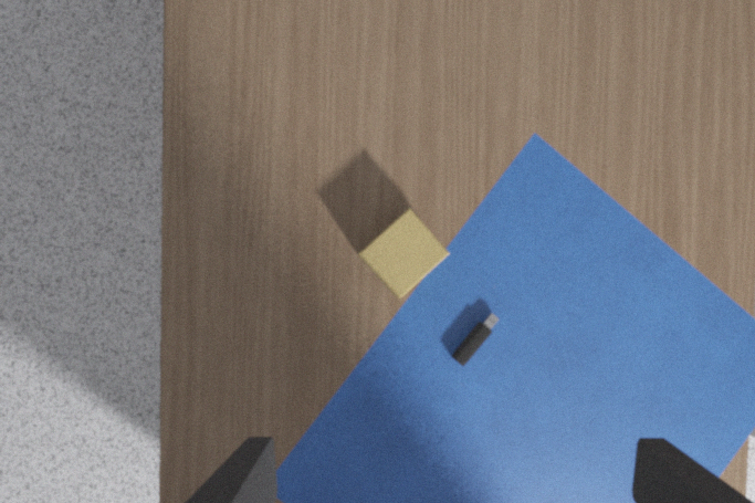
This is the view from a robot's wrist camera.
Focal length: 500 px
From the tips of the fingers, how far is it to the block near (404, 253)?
Around 0.282 m.
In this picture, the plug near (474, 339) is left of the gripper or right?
Right.
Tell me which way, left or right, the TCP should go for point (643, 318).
Right.
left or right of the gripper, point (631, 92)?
Right.
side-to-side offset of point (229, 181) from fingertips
0.159 m to the left.
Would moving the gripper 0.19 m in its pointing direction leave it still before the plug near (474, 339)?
Yes.
